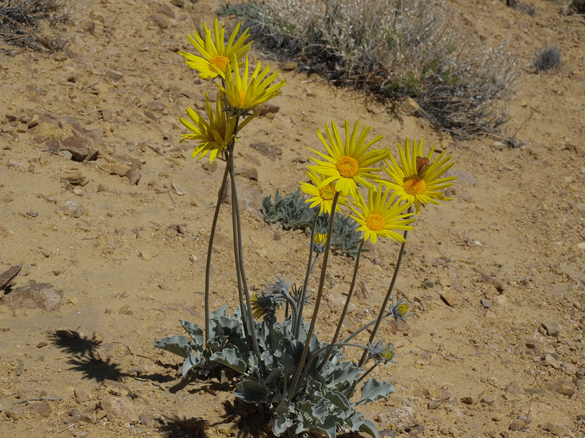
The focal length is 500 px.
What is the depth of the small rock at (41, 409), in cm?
220.7
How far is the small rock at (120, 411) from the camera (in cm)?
228.5
